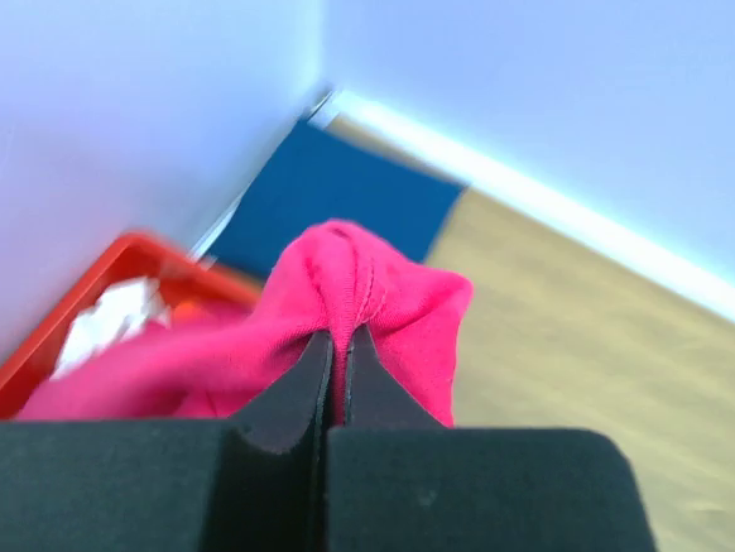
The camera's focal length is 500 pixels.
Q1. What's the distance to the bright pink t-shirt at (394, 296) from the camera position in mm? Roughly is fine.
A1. Around 147mm.

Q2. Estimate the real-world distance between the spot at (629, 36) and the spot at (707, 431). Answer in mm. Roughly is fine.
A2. Around 401mm.

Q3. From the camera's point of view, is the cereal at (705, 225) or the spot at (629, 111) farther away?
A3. The camera can't see the cereal from here.

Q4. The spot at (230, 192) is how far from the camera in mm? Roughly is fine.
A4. About 561mm.

